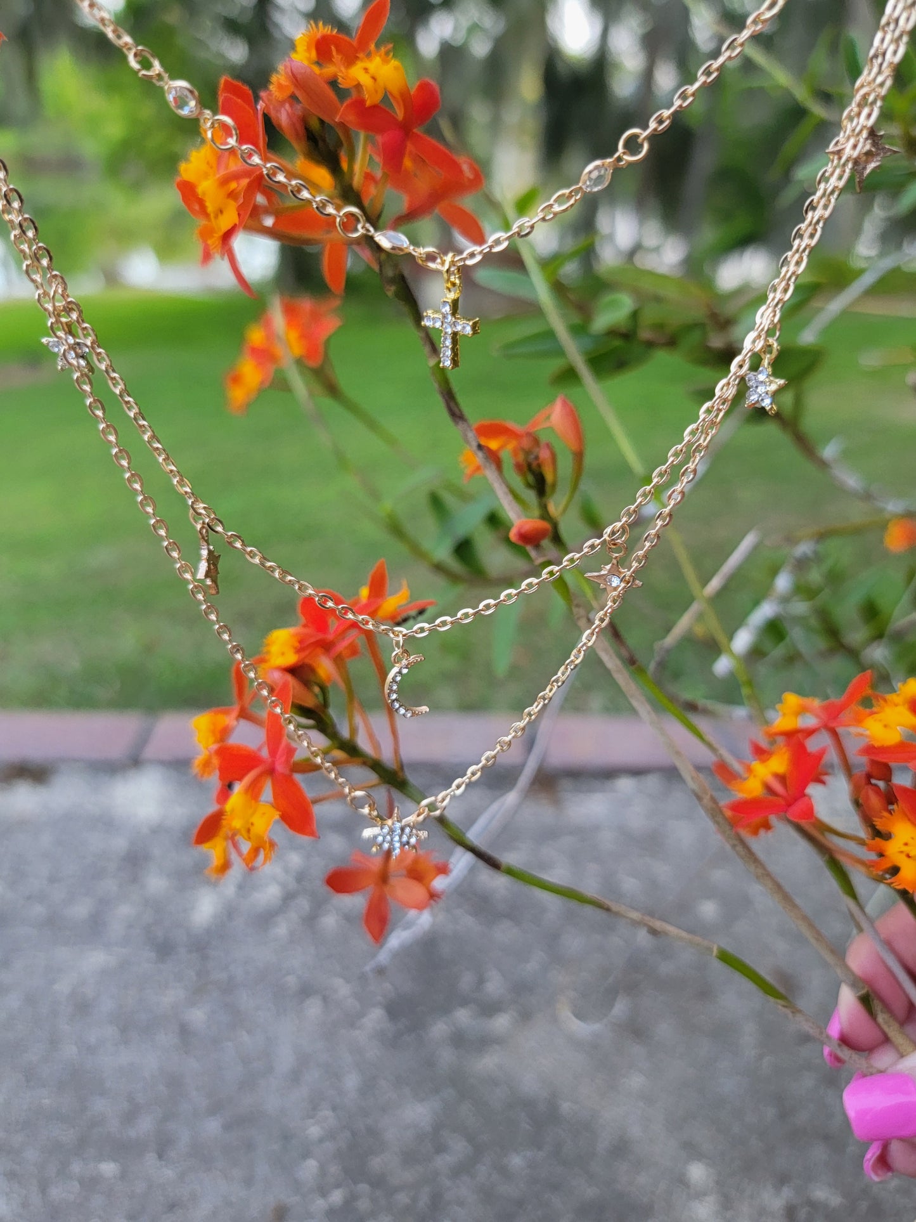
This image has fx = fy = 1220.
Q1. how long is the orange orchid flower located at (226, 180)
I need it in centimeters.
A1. 3.1 centimeters.

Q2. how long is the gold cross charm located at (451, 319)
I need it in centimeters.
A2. 2.0 centimeters.

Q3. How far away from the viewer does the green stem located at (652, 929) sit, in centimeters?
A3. 24.1 centimeters.

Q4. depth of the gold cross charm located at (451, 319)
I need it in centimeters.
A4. 22.1 centimeters.

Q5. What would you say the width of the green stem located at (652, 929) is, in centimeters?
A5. 0.3 centimeters.

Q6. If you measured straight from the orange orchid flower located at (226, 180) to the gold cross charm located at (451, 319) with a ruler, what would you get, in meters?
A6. 0.045 meters.

